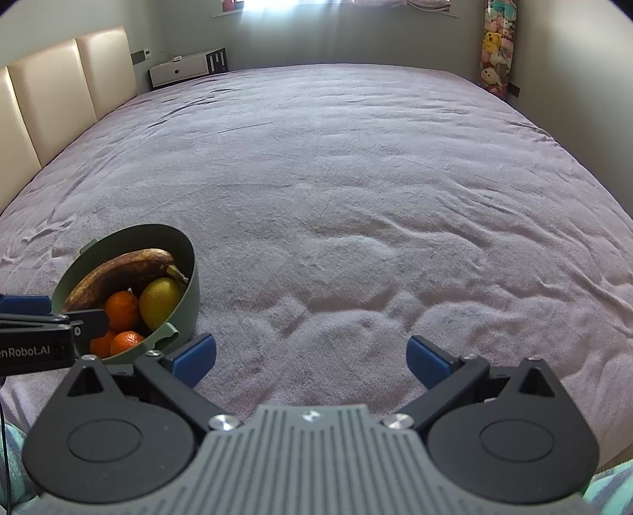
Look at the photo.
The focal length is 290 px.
<question>Point (397,106) is how far from point (155,271)? Give it in centimetres.</question>
<answer>78.7 centimeters</answer>
<question>Please report the distance between the lens and point (397,106). Give it in centimetres.</question>
<answer>75.7 centimeters</answer>
<question>Nearer to camera: point (339,133), or point (155,271)?</question>
<answer>point (155,271)</answer>
<question>Estimate depth: point (434,87). Give it in centimetres.</question>
<answer>95.4 centimeters</answer>
<question>I'm trying to tell which is farther from the camera, point (294,105) or point (156,346).</question>
<answer>point (294,105)</answer>
